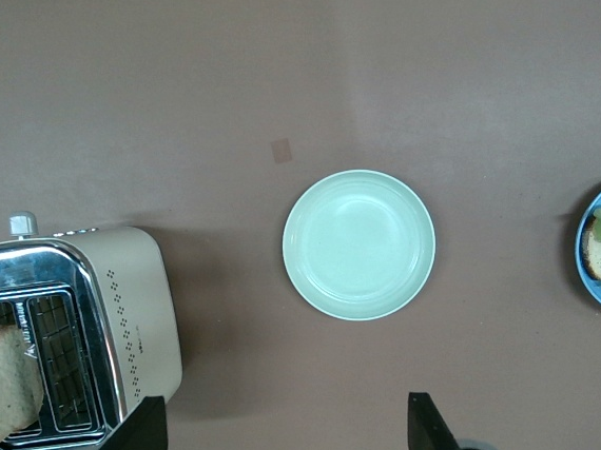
- Drag the bread slice at (8, 382) horizontally toward the nearest side edge of the frame. Which of its sides is at the back, left or right?
= right
- Which side of the toaster at (85, 294) would you tap to send it away from the middle of the picture, right or left?
= right
